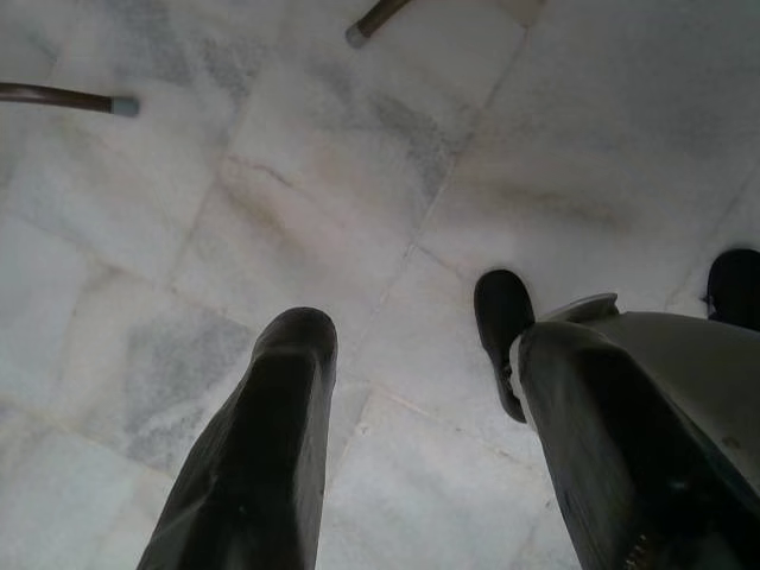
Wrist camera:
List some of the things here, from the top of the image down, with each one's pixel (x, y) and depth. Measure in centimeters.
brown metal chair leg: [122, 106]; 65.7 cm
black shoe: [504, 310]; 60.9 cm

